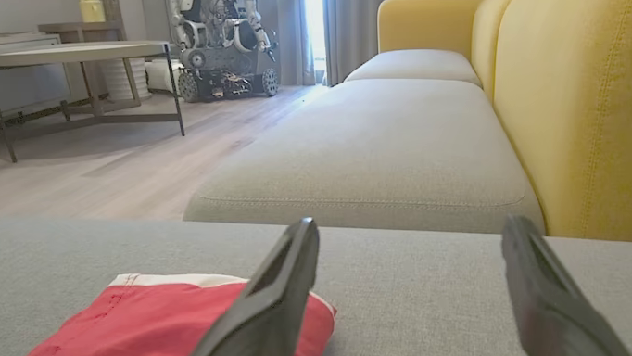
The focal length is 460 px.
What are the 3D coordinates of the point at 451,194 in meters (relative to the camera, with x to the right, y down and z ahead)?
(0.199, 0.024, 0.652)

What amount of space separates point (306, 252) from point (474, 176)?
0.63m

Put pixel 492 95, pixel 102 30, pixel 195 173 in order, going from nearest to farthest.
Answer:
pixel 492 95, pixel 195 173, pixel 102 30

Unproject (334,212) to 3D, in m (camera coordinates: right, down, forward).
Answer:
(0.029, 0.052, 0.680)

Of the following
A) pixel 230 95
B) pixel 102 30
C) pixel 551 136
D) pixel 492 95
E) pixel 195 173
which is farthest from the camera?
pixel 230 95

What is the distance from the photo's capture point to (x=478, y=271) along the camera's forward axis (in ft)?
1.23

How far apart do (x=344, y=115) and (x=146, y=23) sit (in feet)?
11.50

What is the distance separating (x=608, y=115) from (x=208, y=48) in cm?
334.7

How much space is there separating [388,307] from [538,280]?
269 millimetres

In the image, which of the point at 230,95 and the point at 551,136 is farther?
the point at 230,95

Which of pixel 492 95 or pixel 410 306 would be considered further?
pixel 492 95

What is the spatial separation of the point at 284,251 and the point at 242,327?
24mm

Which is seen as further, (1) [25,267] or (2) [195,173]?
(2) [195,173]

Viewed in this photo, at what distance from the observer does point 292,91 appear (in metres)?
3.69

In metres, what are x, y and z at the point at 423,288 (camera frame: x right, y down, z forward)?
(0.086, 0.089, 0.355)

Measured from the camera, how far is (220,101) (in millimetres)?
3440

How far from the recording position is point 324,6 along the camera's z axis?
3.75 metres

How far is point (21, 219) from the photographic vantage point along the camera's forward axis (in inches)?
24.88

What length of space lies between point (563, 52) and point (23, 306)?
2.262 feet

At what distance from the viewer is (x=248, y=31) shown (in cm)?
353.7

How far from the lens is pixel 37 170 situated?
212.4 centimetres

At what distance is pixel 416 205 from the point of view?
2.139 ft

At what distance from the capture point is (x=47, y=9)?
10.624ft
